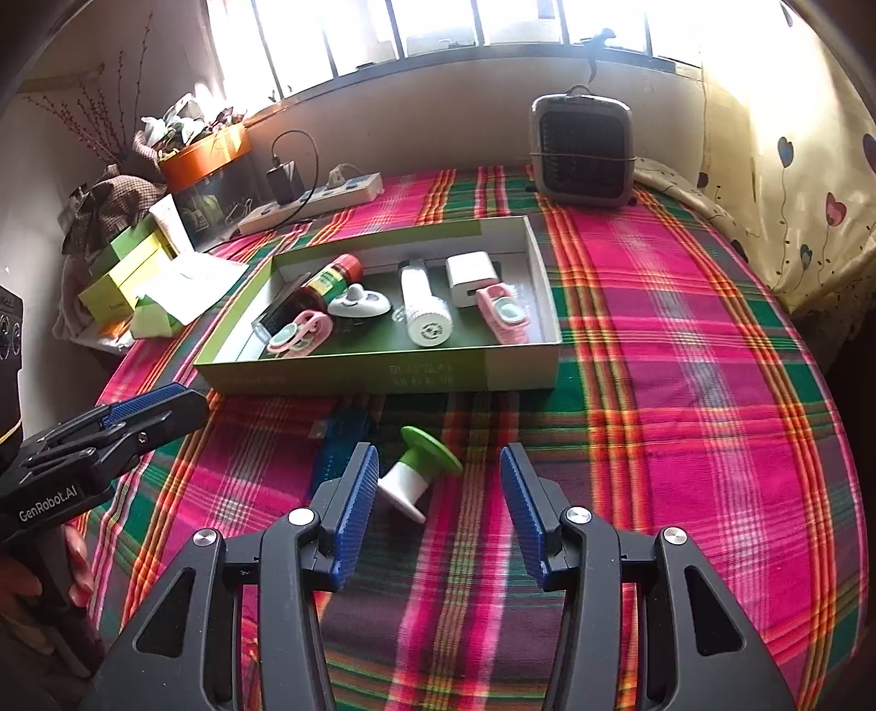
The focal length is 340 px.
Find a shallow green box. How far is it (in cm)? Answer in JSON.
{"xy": [378, 372], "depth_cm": 18.0}
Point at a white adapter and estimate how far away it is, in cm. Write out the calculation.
Location: (470, 276)
Edge pixels: (449, 283), (497, 274)
Size in pixels = sqrt((497 - 449)^2 + (283 - 274)^2) = 49 px
Actual size ≈ 3.4 cm
Distance = focal length * actual size / size in pixels = 340 * 3.4 / 49 = 23.6 cm
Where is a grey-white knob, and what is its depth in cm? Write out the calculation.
Location: (356, 295)
Edge pixels: (331, 301), (389, 301)
Size in pixels = 389 - 331 = 58 px
Actual size ≈ 4.2 cm
Distance = focal length * actual size / size in pixels = 340 * 4.2 / 58 = 24.6 cm
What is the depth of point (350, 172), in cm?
49.2
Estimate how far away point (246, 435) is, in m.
0.19
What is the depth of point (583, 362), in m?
0.19
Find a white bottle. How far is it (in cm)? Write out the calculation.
Location: (422, 306)
Edge pixels: (404, 308), (442, 299)
Size in pixels = sqrt((442 - 404)^2 + (308 - 299)^2) = 39 px
Actual size ≈ 2.5 cm
Distance = focal length * actual size / size in pixels = 340 * 2.5 / 39 = 21.8 cm
